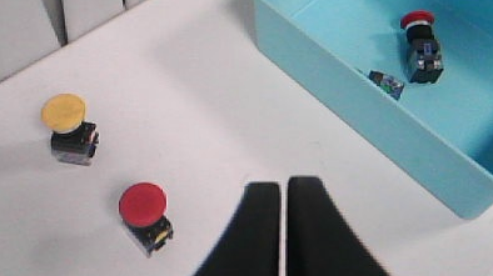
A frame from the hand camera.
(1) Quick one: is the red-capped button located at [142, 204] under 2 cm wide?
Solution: No
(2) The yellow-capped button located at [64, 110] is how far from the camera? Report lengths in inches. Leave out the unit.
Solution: 22
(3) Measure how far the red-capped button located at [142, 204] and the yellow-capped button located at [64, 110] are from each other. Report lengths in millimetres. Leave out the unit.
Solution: 117
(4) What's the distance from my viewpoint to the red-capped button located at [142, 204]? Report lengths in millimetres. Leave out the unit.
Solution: 508
